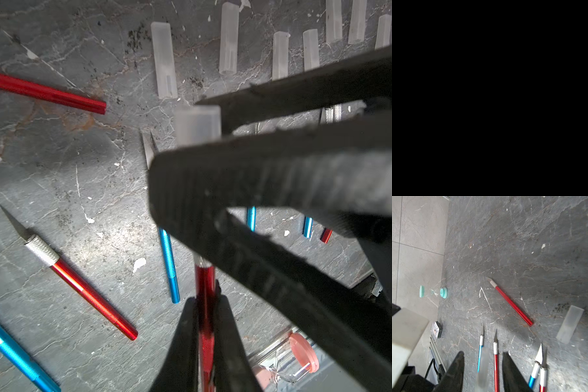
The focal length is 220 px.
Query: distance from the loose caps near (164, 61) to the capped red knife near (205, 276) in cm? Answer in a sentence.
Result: The straight-line distance between the loose caps near (164, 61) and the capped red knife near (205, 276) is 12.2 centimetres.
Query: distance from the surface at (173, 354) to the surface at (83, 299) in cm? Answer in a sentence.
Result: The straight-line distance between the surface at (173, 354) and the surface at (83, 299) is 12.9 centimetres.
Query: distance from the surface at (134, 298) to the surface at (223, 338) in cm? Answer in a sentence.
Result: The straight-line distance between the surface at (134, 298) and the surface at (223, 338) is 13.2 centimetres.
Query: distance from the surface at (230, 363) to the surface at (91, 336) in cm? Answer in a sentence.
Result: The straight-line distance between the surface at (230, 363) and the surface at (91, 336) is 15.8 centimetres.
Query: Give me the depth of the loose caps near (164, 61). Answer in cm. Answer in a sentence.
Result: The z-distance from the camera to the loose caps near (164, 61) is 13.6 centimetres.
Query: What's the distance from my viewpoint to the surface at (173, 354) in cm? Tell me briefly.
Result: The camera depth at the surface at (173, 354) is 6.7 centimetres.
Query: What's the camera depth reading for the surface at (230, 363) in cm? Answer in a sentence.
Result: From where the picture was taken, the surface at (230, 363) is about 6.4 centimetres away.
